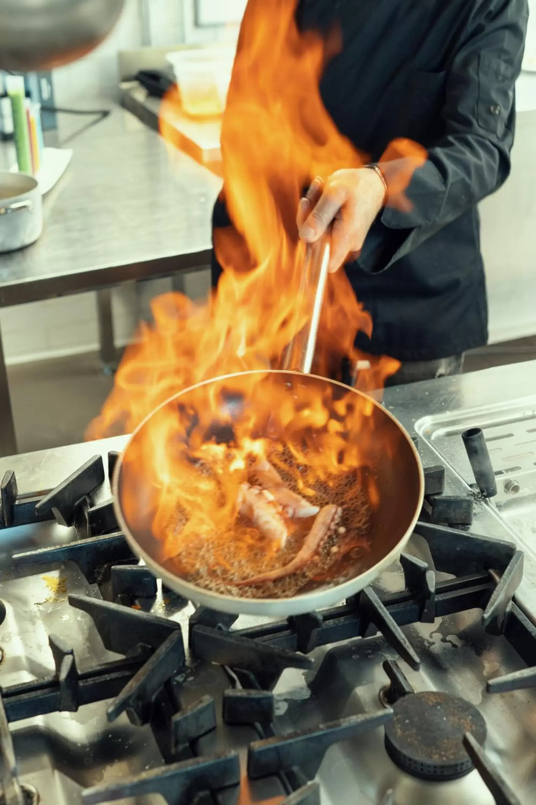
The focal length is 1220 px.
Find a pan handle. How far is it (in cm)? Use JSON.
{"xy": [313, 298], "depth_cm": 127.8}
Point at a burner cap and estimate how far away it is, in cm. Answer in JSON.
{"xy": [432, 735], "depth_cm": 105.3}
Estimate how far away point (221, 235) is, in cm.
188.5
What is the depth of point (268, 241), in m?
1.816
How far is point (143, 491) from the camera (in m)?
1.200
